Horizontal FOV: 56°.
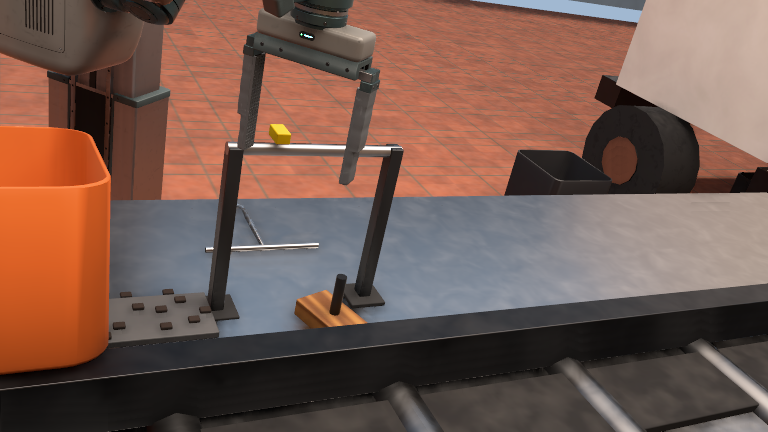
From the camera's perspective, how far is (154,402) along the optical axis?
0.824 metres

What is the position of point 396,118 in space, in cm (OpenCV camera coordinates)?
(8.2, -63.6, 473.6)

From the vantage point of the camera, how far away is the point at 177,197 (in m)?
3.176

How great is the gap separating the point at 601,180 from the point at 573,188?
0.255m

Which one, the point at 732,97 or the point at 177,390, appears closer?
the point at 177,390

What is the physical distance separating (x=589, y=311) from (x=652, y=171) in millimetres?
2854

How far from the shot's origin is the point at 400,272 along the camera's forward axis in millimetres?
1284

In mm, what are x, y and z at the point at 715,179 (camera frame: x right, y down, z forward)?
(2269, -250, 4971)

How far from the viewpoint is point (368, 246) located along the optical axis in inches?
44.73

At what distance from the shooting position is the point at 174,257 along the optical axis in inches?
46.42

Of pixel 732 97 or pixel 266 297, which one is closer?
pixel 266 297

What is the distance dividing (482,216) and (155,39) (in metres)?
0.799

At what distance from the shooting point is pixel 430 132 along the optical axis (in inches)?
182.20

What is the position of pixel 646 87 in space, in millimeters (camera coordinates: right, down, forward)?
(1443, -706, 3991)

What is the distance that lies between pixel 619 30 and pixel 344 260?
9.746m

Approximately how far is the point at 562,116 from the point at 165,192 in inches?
134.24

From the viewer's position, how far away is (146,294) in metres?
1.076

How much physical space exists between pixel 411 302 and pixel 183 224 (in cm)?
42.5

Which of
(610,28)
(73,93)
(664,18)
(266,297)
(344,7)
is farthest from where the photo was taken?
(610,28)

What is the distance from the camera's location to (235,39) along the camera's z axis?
18.478 ft

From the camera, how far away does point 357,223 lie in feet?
4.649

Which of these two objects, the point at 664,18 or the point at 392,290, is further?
the point at 664,18

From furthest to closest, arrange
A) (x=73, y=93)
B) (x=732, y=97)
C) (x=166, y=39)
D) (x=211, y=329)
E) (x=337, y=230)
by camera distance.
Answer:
(x=166, y=39)
(x=732, y=97)
(x=73, y=93)
(x=337, y=230)
(x=211, y=329)
